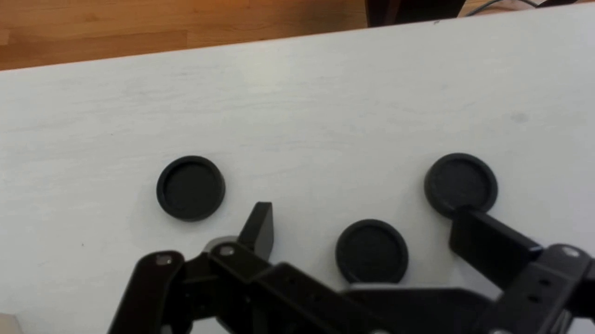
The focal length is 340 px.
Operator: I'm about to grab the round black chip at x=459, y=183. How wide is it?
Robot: 32 mm.
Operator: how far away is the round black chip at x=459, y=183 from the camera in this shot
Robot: 157 mm.
